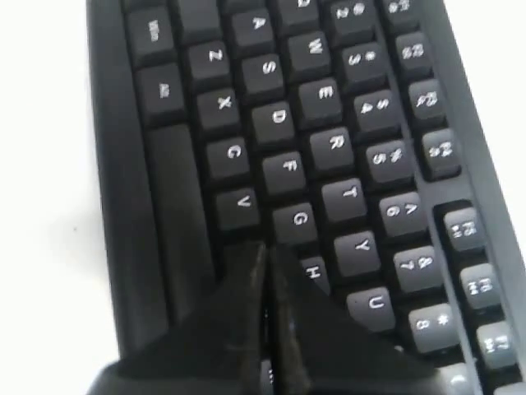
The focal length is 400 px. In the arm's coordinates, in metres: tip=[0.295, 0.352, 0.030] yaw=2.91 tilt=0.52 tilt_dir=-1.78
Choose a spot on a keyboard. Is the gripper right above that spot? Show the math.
Keyboard: at (328, 148)
Spot straight below the gripper: (266, 288)
Error right in the picture ≈ 0.022 m
Error up in the picture ≈ 0.050 m
Picture right, in the arm's axes = (cos(yaw), sin(yaw)) = (cos(2.91), sin(2.91)) = (-0.973, 0.230)
Picture up, in the arm's axes = (-sin(yaw), cos(yaw)) = (-0.230, -0.973)
Move = error right × picture right + error up × picture up = 0.022 × (-0.973, 0.230) + 0.050 × (-0.230, -0.973) = (-0.033, -0.044) m
New position = tip + move = (0.295, 0.352) + (-0.033, -0.044) = (0.262, 0.308) m
Length of the move = √((-0.033)² + (-0.044)²) = 0.055 m
Lined up (within 0.02 m)? 0.055 ≥ 0.02, so no
